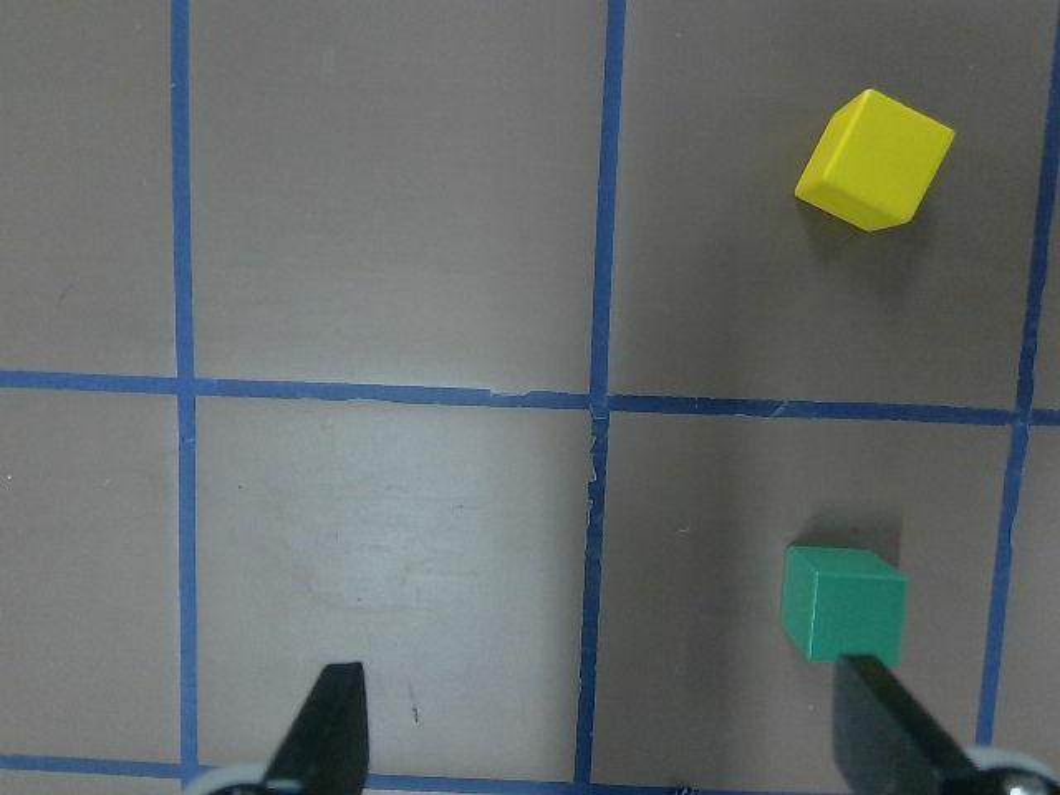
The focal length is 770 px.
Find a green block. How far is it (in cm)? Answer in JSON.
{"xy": [845, 597], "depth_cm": 40.1}
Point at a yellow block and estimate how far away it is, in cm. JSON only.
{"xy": [873, 164], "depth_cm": 37.7}
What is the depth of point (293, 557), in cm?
45.6
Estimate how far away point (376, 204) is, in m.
0.432
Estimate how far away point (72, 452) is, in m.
0.451
